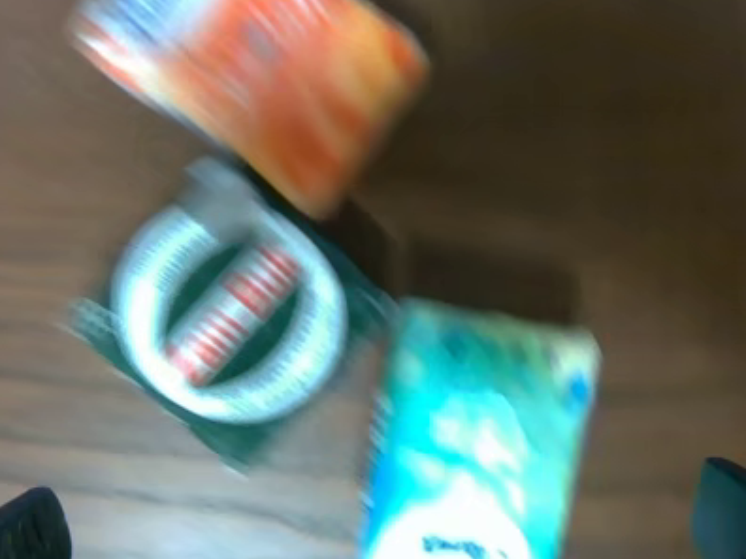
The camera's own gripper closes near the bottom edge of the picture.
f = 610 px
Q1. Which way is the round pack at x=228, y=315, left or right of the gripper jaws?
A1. left

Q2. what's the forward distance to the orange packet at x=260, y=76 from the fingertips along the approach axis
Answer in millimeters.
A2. 72 millimeters

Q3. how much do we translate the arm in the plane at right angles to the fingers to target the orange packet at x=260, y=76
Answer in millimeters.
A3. 23 millimeters left, 62 millimeters up

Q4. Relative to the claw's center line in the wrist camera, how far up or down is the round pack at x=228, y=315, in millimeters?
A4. 3 millimeters up

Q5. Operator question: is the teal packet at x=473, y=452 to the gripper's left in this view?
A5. no

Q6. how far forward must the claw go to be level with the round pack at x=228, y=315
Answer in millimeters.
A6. 72 millimeters

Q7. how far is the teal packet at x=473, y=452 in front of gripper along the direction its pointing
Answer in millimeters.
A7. 58 millimeters

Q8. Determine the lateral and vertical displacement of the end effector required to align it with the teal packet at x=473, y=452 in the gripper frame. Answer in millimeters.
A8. 28 millimeters right, 30 millimeters down

